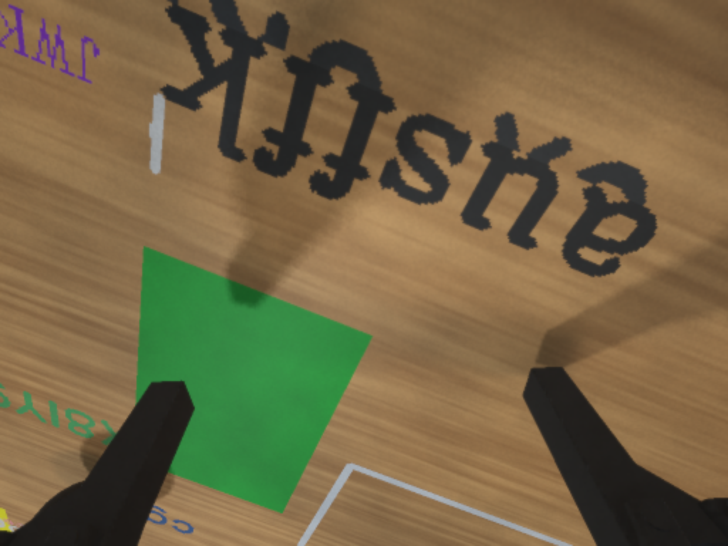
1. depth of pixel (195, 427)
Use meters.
0.143 meters
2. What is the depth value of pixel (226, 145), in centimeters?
8.6 centimeters
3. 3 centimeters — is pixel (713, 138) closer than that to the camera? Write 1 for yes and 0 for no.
0
